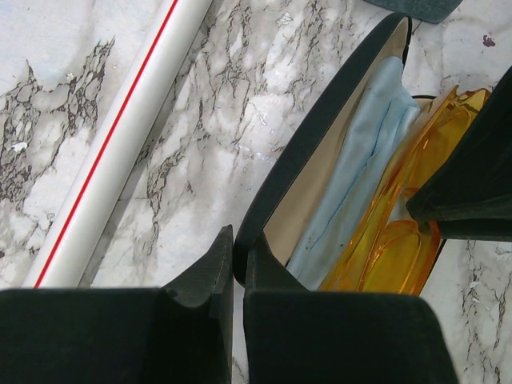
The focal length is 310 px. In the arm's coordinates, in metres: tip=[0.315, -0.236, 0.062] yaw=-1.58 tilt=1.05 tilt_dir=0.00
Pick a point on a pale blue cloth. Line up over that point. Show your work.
Pale blue cloth: pixel (386, 112)
Where the gripper would land: (248, 239)
Error right in the picture ≈ 0.080 m
Error up in the picture ≈ 0.072 m
Picture right, in the arm's axes = (cos(yaw), sin(yaw)) = (cos(-1.58), sin(-1.58)) = (-0.009, -1.000)
Picture up, in the arm's axes = (-sin(yaw), cos(yaw)) = (1.000, -0.009)
Move = error right · picture right + error up · picture up = 0.080 · (-0.009, -1.000) + 0.072 · (1.000, -0.009) = (0.071, -0.081) m
Goal = tip + move = (0.315, -0.236) + (0.071, -0.081) = (0.386, -0.317) m
Distance to move = √(0.071² + (-0.081)²) = 0.108 m
Lined up before the move (within 0.02 m)? 0.108 ≥ 0.02, so no
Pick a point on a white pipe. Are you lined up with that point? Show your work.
White pipe: pixel (72, 239)
Where the gripper would land: (248, 239)
Error right in the picture ≈ -0.093 m
Error up in the picture ≈ -0.002 m
Picture right, in the arm's axes = (cos(yaw), sin(yaw)) = (cos(-1.58), sin(-1.58)) = (-0.009, -1.000)
Picture up, in the arm's axes = (-sin(yaw), cos(yaw)) = (1.000, -0.009)
Move = error right · picture right + error up · picture up = -0.093 · (-0.009, -1.000) + (-0.002) · (1.000, -0.009) = (-0.001, 0.093) m
Goal = tip + move = (0.315, -0.236) + (-0.001, 0.093) = (0.314, -0.143) m
Distance to move = √((-0.001)² + 0.093²) = 0.093 m
Lined up (within 0.02 m)? 0.093 ≥ 0.02, so no
